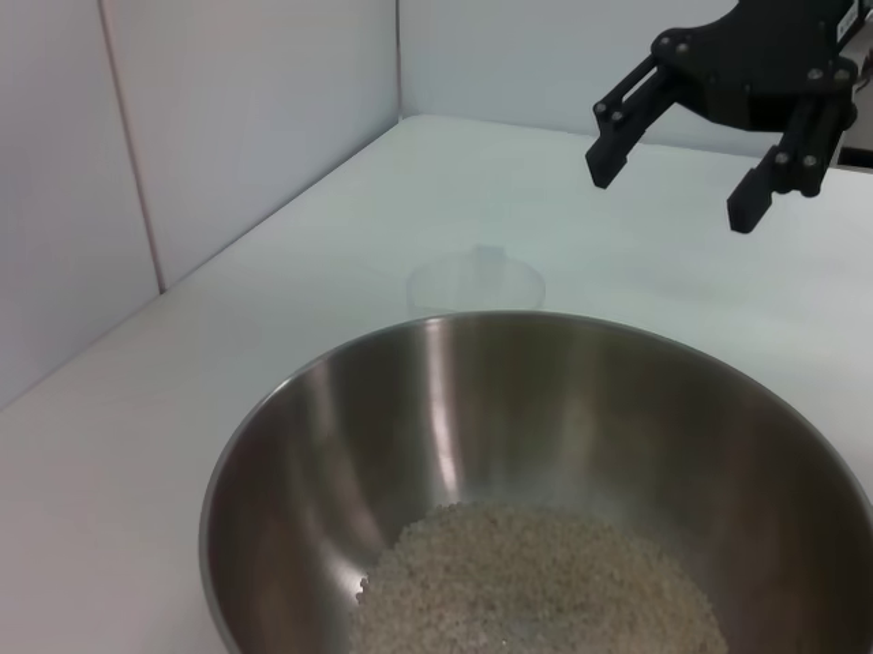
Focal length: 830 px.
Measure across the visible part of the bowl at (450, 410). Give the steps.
Physical span: about 21.9 cm
Edge pixels: (209, 483), (857, 483)
Span in pixels = 857 - 209 = 648 px
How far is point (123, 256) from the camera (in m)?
0.519
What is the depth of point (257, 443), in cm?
29.8
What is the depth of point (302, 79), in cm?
66.2
